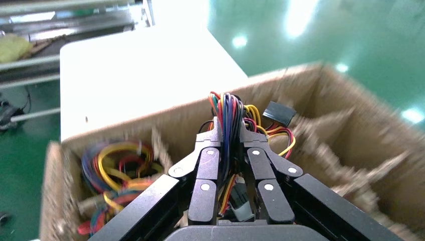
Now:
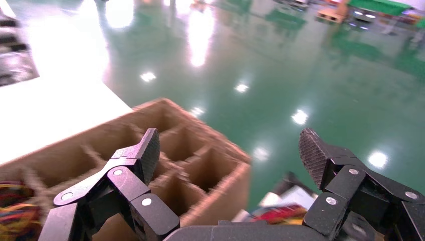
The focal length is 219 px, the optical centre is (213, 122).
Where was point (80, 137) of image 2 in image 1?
[214, 102]
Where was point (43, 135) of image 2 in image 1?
[155, 87]
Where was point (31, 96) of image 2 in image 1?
[148, 44]
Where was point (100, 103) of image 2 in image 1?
[211, 61]
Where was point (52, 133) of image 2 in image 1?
[163, 86]
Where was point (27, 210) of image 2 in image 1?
hidden
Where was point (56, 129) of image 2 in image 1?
[167, 83]
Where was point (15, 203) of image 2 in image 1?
[139, 169]
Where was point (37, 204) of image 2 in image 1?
hidden
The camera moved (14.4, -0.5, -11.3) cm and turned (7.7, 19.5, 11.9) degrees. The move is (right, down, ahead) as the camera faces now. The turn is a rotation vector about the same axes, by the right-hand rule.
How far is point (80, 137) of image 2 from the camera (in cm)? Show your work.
Same point in image 1: (214, 102)
Lens distortion: small
Corrected for the turn = (214, 102) rotated by (-7.7, -19.5, -11.9) degrees = (136, 140)
Parallax in x = 136 - 80 = 56 px
Pixels from centre = 136 - 213 = -77 px
Depth = (focal length * move right - pixels from centre * move ahead) / parallax = (219 * 14.4 - (-77) * (-11.3)) / 56 = (3153.6 - 870.1) / 56 = 2283.5 / 56 = 40.8 cm
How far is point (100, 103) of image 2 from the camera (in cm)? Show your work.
Same point in image 1: (211, 61)
Lens distortion: small
Corrected for the turn = (211, 61) rotated by (-7.7, -19.5, -11.9) degrees = (124, 98)
Parallax in x = 124 - 100 = 24 px
Pixels from centre = 124 - 213 = -89 px
Depth = (focal length * move right - pixels from centre * move ahead) / parallax = (219 * 14.4 - (-89) * (-11.3)) / 24 = (3153.6 - 1005.7) / 24 = 2147.9 / 24 = 89.5 cm
